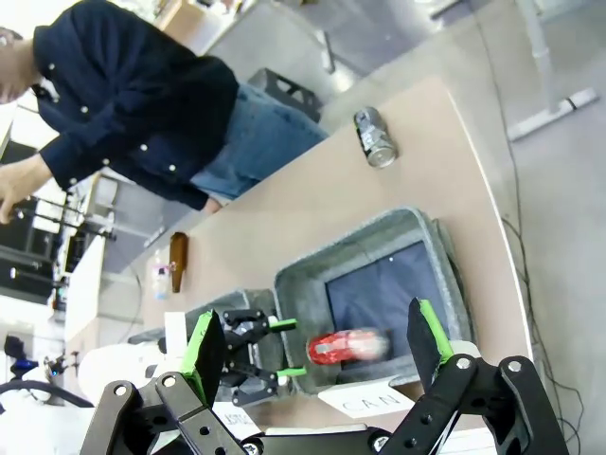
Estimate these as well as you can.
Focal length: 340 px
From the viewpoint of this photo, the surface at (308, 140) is 98.3 cm away.
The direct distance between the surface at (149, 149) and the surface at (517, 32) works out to 156.8 cm.
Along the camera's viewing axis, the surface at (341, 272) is 59.6 cm out.
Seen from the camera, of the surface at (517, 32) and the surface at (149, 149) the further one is the surface at (517, 32).
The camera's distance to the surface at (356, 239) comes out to 50.8 cm.
